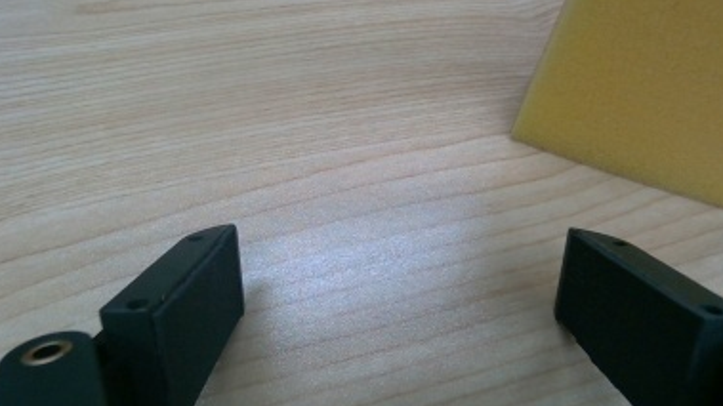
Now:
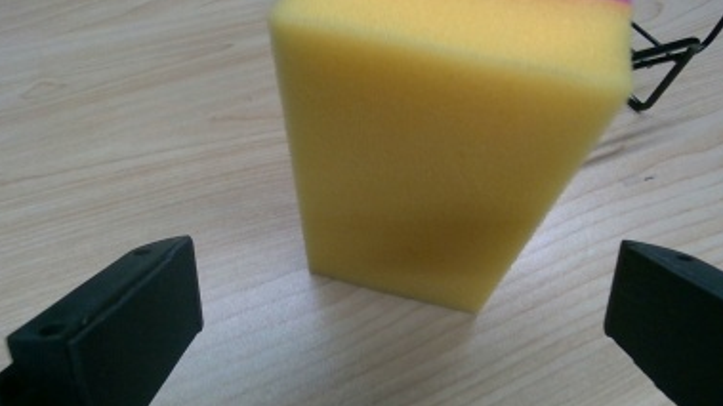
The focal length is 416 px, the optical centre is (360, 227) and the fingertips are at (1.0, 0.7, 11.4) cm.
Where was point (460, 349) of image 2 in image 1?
out of view
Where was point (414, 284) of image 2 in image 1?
[666, 172]
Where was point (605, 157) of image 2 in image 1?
out of view
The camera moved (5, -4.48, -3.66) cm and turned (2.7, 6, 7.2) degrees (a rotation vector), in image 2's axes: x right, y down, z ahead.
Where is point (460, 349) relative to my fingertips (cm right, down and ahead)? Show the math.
Same point in image 1: out of view, so can't triangulate
Depth ≈ 15.6 cm
Right of the camera = (x − centre x) × depth ÷ focal length = (460 − 360) × 15.6 ÷ 416 = 3.8 cm
Down from the camera = (y − centre y) × depth ÷ focal length = (349 − 227) × 15.6 ÷ 416 = 4.6 cm
Offset = (right, down, depth) − fingertips = (3.8, 4.6, 15.6) − (1.0, 0.7, 11.4) = (2.8, 3.9, 4.2) cm
Between the fingers? no
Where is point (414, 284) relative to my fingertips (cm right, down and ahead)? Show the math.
Same point in image 1: (666, 172)
Lens distortion: small
Corrected for the turn = (666, 172) rotated by (-2.7, -6, -7.2) degrees = (595, 162)
Parallax in x = 595 − 414 = 181 px
Pixels from centre = 595 − 360 = 235 px
Depth = (focal length × move right − pixels from centre × move ahead) ÷ parallax = (416 × 5 − 235 × (-3.66)) ÷ 181 = (2080 − (-860.1)) ÷ 181 = 2940.1 ÷ 181 = 16.2 cm
Right of the camera = (x − centre x) × depth ÷ focal length = (414 − 360) × 16.2 ÷ 416 = 2.1 cm
Down from the camera = (y − centre y) × depth ÷ focal length = (284 − 227) × 16.2 ÷ 416 = 2.2 cm
Offset = (right, down, depth) − fingertips = (2.1, 2.2, 16.2) − (1.0, 0.7, 11.4) = (1.1, 1.5, 4.8) cm
Between the fingers? no
